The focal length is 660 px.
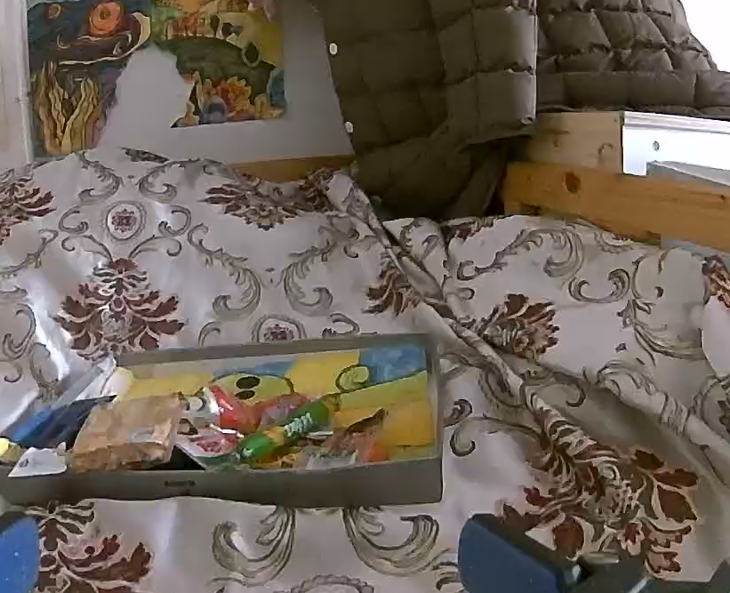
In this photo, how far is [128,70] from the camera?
4.024ft

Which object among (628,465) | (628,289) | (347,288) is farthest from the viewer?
(347,288)

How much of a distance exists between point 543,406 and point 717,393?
0.136 m

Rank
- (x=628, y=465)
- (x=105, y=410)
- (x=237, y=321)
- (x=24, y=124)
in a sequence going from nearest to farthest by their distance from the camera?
1. (x=628, y=465)
2. (x=105, y=410)
3. (x=237, y=321)
4. (x=24, y=124)

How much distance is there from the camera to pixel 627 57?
89.7 centimetres

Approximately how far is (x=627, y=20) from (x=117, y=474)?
37.16 inches

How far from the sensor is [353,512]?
1.347 feet

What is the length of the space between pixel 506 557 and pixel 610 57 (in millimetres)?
955

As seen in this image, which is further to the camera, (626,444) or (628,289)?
(628,289)

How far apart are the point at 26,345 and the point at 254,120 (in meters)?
0.783

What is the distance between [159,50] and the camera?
4.058 feet

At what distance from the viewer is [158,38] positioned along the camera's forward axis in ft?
4.035

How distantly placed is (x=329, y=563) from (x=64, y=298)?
543mm

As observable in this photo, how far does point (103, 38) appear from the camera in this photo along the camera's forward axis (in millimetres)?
1197

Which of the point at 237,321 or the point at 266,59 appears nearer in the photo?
the point at 237,321

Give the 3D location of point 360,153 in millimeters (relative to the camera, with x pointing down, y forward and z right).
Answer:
(-246, 1122, -3)

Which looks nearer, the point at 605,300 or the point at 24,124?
the point at 605,300

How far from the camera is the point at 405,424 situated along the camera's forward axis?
544 mm

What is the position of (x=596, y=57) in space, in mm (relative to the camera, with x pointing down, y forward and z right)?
(-355, 897, 353)

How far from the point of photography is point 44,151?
120.7 centimetres

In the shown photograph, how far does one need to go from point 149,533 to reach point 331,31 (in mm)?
912

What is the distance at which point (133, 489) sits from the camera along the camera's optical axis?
43.7 centimetres

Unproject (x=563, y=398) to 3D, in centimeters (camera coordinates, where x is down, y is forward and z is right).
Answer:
(7.9, 51.8, 16.4)
